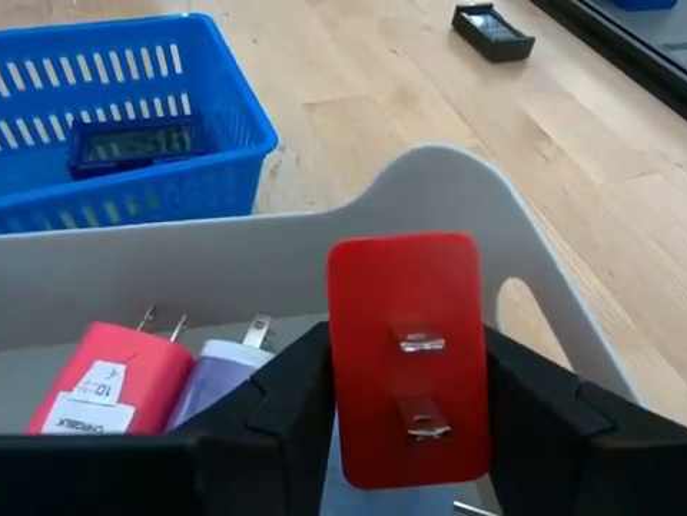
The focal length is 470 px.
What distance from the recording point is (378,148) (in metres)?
0.259

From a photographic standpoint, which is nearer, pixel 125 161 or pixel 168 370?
pixel 168 370

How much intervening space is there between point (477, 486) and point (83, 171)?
0.673 ft

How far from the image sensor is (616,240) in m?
0.229

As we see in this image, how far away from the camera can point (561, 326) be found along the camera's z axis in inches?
4.33

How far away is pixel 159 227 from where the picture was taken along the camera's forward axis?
0.143m

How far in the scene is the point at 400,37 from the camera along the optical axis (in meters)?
0.344

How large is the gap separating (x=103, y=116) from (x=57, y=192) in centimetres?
10.6

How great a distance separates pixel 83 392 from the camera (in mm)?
129

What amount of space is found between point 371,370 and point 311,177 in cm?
16.7

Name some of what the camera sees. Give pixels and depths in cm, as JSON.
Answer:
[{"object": "red charger block", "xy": [410, 357], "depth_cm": 8.5}]

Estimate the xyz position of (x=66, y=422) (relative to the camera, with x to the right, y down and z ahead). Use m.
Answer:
(-0.074, 0.044, 0.123)

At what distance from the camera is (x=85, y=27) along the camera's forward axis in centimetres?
20.7

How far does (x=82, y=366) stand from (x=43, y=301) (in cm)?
3.7

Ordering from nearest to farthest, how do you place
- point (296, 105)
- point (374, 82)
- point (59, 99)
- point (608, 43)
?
point (59, 99)
point (296, 105)
point (374, 82)
point (608, 43)

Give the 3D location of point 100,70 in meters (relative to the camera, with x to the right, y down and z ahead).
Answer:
(-0.116, -0.089, 0.222)

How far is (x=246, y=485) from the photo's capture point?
46 millimetres

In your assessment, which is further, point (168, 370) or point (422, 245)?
point (168, 370)
